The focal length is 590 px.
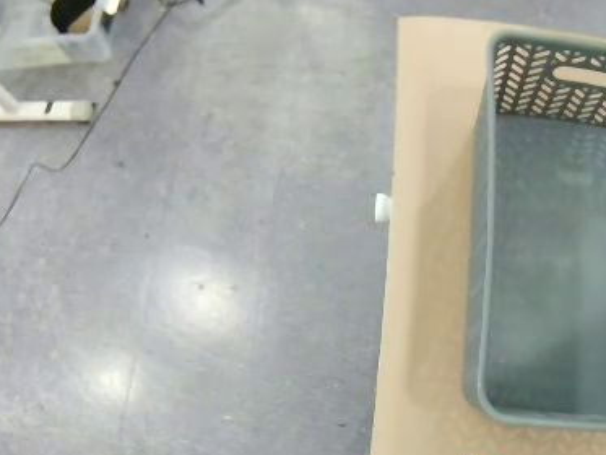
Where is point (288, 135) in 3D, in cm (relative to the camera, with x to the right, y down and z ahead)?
(-3.7, -24.0, 153.0)

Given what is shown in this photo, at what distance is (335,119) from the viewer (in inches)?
60.27

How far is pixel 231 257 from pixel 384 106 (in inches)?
21.99

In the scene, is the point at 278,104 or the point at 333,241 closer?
the point at 333,241

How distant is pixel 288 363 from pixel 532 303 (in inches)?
36.45

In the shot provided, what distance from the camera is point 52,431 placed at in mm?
1363

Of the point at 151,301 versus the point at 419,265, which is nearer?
the point at 419,265

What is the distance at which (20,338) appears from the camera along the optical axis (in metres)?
1.45

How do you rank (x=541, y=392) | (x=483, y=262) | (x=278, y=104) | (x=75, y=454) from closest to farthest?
(x=483, y=262), (x=541, y=392), (x=75, y=454), (x=278, y=104)

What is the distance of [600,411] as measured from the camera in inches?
18.39

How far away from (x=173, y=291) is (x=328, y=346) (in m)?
0.41

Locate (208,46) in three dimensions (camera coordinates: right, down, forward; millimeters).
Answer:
(-266, -528, 1647)

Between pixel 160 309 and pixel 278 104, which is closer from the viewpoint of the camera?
pixel 160 309

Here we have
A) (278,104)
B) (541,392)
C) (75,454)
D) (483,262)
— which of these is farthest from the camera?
(278,104)

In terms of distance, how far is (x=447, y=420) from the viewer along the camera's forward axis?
48.3 cm

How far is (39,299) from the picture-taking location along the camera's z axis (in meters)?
1.47

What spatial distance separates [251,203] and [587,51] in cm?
111.0

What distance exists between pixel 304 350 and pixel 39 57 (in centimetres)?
117.9

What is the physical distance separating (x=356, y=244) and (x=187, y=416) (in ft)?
1.91

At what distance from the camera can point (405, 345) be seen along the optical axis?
1.653 ft

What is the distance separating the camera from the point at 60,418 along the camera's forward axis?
137.1 cm

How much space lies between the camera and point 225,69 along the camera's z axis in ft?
5.30

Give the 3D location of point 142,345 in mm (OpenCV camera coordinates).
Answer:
(-399, 289, 1407)
